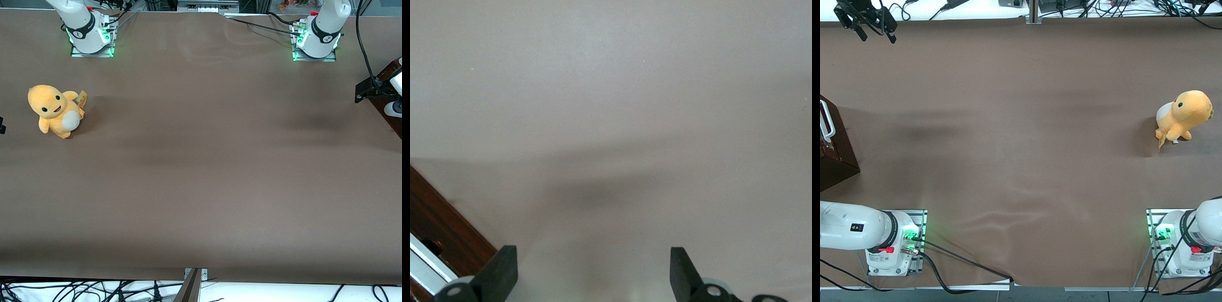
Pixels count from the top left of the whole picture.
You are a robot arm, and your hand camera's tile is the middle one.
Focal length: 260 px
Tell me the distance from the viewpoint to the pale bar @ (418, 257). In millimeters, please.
It's roughly 422 mm from the lens.
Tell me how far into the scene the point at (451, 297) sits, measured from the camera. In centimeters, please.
Close to 9.6 cm.
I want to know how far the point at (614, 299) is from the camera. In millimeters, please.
661 mm or so.
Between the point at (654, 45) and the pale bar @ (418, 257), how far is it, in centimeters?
About 55.0 cm apart.
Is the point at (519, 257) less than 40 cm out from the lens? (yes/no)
no
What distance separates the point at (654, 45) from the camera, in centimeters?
It's 49.6 cm away.
